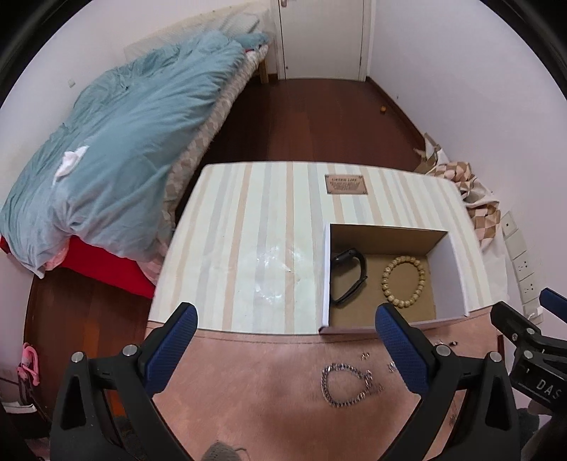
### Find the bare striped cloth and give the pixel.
x=248, y=248

